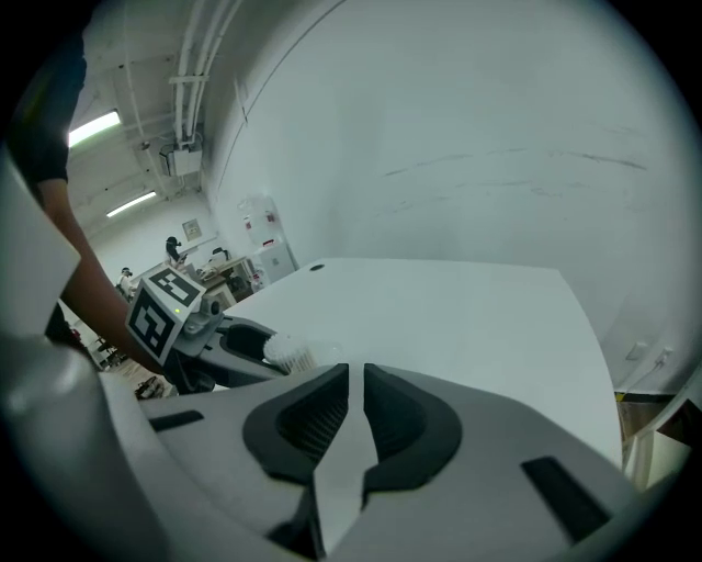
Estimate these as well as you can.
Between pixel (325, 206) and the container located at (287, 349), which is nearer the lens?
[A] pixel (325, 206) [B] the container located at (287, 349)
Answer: B
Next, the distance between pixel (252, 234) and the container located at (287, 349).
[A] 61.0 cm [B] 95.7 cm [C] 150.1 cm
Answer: C
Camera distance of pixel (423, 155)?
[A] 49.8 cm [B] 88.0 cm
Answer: A
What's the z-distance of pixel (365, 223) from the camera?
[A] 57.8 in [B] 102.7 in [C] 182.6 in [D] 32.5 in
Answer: D
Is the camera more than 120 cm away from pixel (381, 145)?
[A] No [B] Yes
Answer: A
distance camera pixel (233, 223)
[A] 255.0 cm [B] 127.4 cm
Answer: A
